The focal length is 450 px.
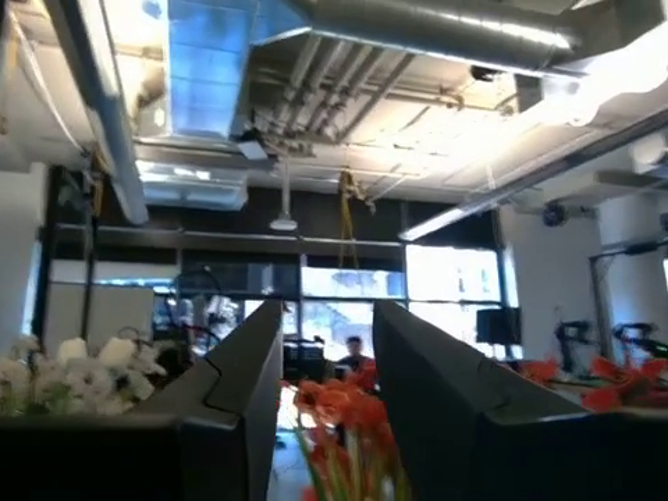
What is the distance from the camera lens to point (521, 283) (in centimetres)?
440.5

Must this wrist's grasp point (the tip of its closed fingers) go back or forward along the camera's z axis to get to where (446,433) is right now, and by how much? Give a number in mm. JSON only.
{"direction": "back", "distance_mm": 38}

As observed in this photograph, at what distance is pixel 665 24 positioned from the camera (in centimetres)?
229.9

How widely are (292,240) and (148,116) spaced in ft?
6.072

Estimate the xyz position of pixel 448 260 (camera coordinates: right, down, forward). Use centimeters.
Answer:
(116.5, 10.4, 474.6)

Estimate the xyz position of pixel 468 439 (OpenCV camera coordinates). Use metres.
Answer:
(0.019, 0.027, 0.066)

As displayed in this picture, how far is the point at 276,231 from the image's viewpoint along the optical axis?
14.582ft

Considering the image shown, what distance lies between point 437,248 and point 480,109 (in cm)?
176.6

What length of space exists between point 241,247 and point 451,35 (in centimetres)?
270.9

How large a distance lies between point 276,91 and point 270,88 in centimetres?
4.3

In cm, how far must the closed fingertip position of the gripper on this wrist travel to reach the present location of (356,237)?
454.1

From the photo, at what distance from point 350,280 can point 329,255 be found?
12.68 inches

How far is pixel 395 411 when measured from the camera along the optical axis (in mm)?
92

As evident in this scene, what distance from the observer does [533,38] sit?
240.2 centimetres

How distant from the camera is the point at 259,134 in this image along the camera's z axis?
333.9cm

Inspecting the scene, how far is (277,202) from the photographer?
4523 mm

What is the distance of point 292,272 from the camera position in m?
4.379

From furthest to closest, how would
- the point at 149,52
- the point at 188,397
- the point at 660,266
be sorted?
the point at 660,266 → the point at 149,52 → the point at 188,397

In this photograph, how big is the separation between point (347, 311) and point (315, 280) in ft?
1.403

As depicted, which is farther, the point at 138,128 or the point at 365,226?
the point at 365,226

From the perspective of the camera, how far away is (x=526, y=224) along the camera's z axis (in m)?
4.637

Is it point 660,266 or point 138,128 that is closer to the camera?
point 138,128

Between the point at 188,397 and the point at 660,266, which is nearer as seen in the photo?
the point at 188,397

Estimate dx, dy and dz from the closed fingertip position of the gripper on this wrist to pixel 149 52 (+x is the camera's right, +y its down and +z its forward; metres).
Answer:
(-1.120, -1.222, 2.513)

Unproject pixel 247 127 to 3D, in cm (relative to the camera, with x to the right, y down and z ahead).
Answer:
(-65.2, -91.8, 330.5)

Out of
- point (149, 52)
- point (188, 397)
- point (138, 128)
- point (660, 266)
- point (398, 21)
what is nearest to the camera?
point (188, 397)

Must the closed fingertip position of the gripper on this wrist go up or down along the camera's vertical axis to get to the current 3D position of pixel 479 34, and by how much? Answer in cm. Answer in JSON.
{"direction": "up", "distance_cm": 112.1}
